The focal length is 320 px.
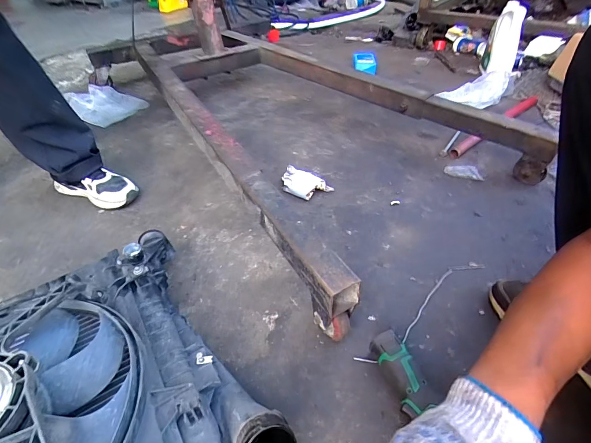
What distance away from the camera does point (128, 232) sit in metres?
0.885

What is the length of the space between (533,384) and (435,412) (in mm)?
88

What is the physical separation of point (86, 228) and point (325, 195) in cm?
69.2

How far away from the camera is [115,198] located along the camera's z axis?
952mm

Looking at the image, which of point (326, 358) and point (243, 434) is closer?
point (243, 434)

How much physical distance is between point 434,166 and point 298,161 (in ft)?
1.516

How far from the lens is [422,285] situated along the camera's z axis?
722mm

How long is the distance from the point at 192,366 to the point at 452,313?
0.511 metres

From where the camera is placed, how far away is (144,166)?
3.922 ft

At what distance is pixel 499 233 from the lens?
0.853m

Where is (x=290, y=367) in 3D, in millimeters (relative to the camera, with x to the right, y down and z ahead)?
(-8, 267, 592)

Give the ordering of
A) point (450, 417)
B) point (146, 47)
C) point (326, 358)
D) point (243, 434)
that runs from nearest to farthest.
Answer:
point (450, 417), point (243, 434), point (326, 358), point (146, 47)

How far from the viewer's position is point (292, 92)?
1684mm

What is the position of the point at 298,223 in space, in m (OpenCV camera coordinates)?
(0.006, 0.004, 0.627)

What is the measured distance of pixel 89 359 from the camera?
451mm

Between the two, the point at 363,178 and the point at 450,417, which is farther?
the point at 363,178

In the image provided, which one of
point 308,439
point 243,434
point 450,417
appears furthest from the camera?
point 308,439

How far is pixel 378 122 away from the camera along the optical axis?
1.334 m

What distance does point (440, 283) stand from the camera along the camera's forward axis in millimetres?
696

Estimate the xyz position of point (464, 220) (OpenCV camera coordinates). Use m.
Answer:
(0.467, -0.004, 0.893)

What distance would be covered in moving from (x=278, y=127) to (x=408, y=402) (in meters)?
1.097

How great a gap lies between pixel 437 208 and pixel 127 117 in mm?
1420

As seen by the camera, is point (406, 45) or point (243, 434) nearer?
point (243, 434)
